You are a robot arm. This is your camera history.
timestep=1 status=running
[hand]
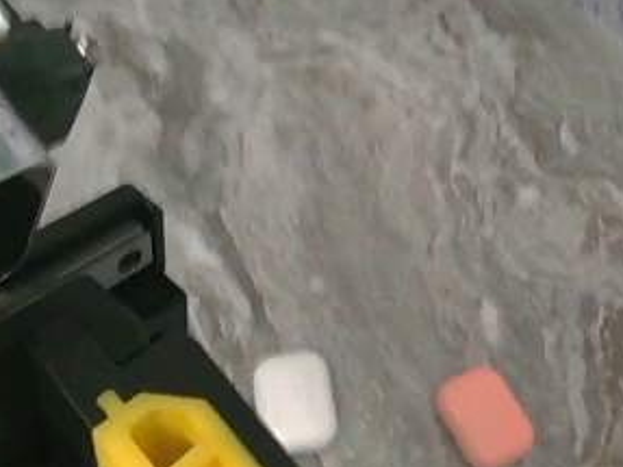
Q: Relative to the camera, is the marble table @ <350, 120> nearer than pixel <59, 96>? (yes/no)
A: no
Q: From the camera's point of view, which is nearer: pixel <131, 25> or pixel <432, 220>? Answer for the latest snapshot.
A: pixel <432, 220>
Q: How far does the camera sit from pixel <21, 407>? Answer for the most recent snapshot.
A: 15.9 cm
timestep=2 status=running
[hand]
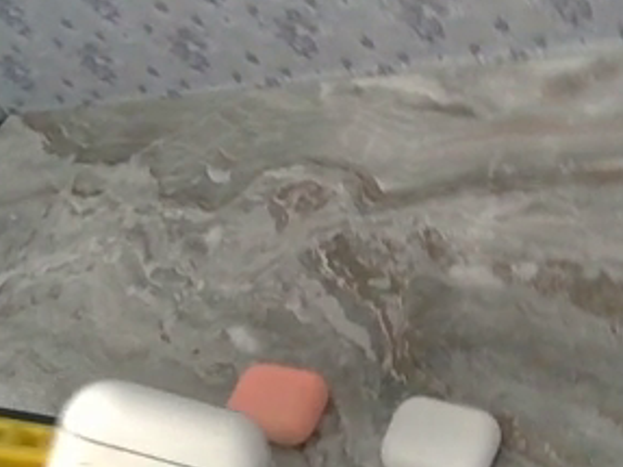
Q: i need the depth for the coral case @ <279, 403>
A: 47.9 cm
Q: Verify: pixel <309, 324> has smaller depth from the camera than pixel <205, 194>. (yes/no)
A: yes
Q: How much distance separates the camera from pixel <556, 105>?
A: 56.6 cm
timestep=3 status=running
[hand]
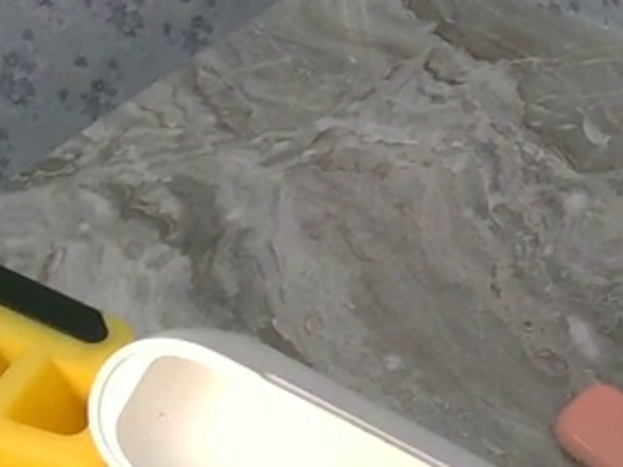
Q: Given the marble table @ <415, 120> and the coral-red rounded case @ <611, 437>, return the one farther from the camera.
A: the marble table
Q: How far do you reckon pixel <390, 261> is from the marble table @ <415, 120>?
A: 13.9 cm
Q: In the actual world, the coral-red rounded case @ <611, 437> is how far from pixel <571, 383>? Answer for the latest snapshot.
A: 5.1 cm
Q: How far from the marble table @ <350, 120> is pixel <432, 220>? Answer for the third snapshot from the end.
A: 10.4 cm
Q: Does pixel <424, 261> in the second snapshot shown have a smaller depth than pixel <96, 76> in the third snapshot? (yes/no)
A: yes
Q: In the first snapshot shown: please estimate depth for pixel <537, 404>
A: 50.4 cm
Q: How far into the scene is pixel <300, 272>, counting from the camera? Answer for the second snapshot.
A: 57.0 cm
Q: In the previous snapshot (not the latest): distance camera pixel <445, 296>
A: 49.9 cm
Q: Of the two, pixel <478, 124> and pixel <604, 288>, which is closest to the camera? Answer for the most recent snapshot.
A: pixel <604, 288>
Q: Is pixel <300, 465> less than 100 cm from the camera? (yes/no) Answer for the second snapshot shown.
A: yes
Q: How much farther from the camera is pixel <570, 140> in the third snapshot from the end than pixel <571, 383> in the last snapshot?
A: 16.3 cm
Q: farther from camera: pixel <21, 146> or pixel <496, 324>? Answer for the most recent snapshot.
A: pixel <21, 146>
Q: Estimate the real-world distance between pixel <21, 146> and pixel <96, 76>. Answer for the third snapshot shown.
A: 8.9 cm
